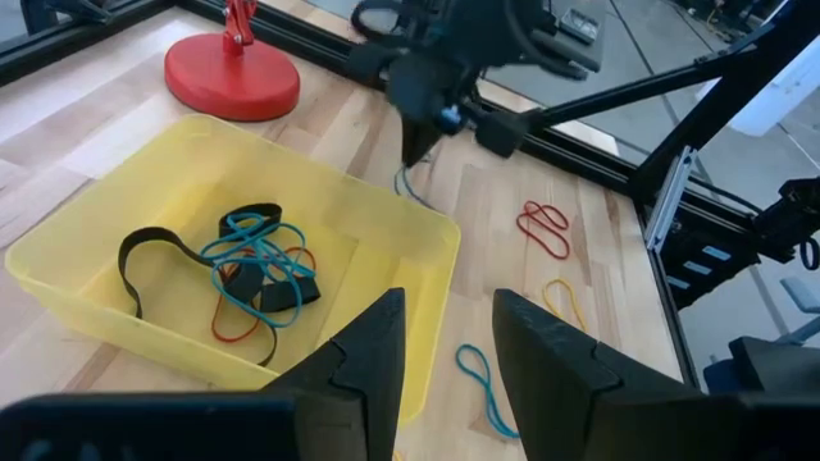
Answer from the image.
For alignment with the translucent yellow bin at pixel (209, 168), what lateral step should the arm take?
Left: 20.0 cm
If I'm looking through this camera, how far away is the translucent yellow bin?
About 38.1 cm
